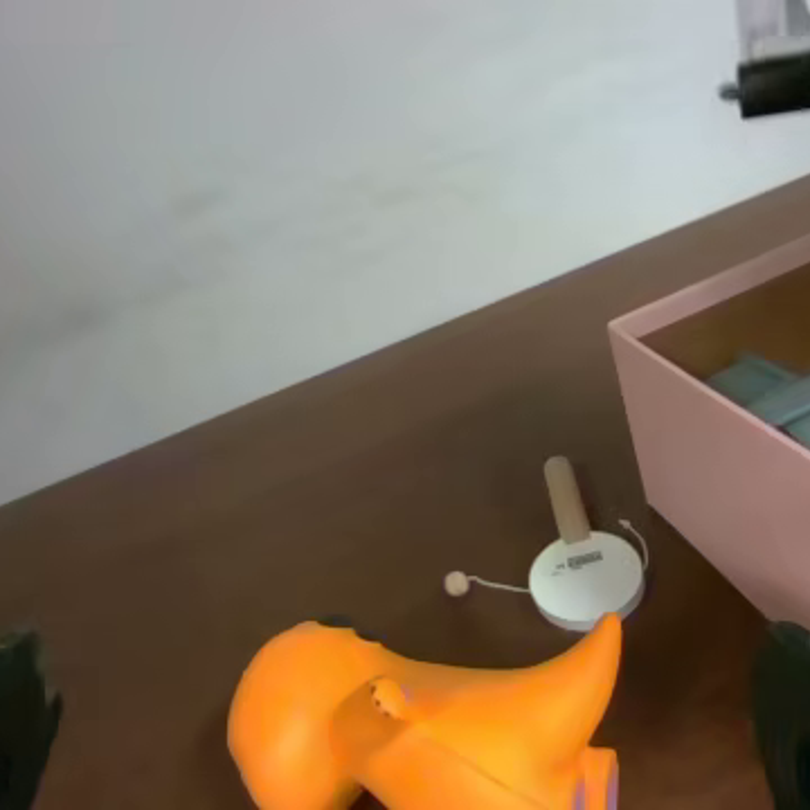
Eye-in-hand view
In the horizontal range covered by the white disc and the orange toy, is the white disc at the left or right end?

right

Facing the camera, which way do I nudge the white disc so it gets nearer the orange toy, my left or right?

right

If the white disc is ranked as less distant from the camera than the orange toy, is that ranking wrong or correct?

wrong

